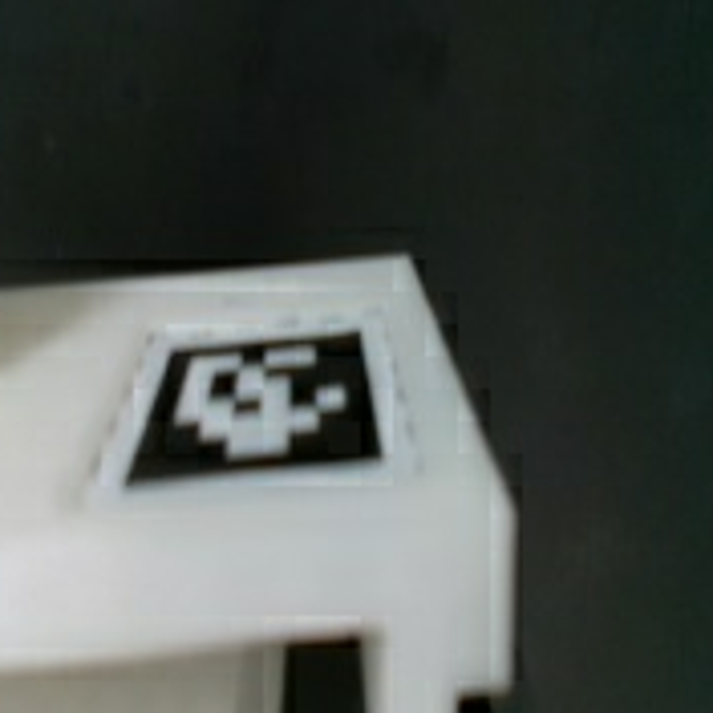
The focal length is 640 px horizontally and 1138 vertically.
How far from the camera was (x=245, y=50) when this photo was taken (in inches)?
4.89

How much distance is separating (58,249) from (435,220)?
77mm

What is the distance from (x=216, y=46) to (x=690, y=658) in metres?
0.14

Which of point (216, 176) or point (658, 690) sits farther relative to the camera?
point (658, 690)

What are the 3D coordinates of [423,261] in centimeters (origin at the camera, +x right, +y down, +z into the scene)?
(1.4, -1.1, 13.5)

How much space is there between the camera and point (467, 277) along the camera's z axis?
0.14 meters

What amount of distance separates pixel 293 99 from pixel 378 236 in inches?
0.93

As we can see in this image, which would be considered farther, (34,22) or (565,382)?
(565,382)

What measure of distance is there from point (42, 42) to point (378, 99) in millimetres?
65

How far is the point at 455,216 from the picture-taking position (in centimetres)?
13.4

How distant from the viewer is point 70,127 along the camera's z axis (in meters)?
0.12

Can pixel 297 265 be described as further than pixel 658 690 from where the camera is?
No

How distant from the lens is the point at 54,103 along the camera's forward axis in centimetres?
12.3

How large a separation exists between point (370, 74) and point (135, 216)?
0.05 m

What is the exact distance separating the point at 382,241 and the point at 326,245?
0.01 m

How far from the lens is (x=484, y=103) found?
0.13 metres

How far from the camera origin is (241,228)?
0.428ft

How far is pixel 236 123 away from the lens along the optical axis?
127mm

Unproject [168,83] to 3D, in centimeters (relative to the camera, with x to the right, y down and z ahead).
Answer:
(-3.7, -3.0, 12.4)

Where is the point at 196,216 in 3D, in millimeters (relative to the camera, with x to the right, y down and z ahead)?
(-33, -16, 129)

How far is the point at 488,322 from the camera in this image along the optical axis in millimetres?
139
